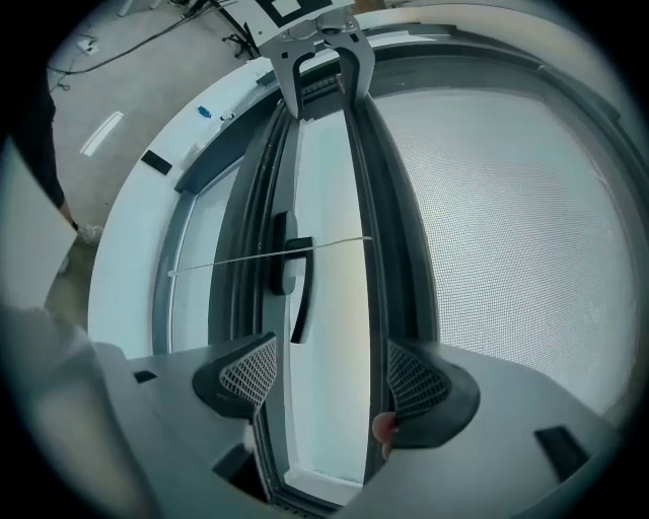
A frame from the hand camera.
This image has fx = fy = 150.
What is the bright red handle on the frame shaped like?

The handle is black rather than red, and it is a curved bar.

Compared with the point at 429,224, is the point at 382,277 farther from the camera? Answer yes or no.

No.

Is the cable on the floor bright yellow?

No, it's dark.

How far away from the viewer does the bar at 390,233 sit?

Estimated at 3.8 in.

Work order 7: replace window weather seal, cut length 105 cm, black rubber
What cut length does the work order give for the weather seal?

The work order gives a cut length of 105 cm.

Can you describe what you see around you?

A dark-framed window or sliding door unit with a curved black handle lies below on a white surface, with a pale mesh panel on the right and a thin pale cord stretched across the frame. Gripper fingers with textured pads are in the foreground, and another gripper-like tool reaches in at the top. A grey floor with a dark cable and part of a person are visible off to the left.

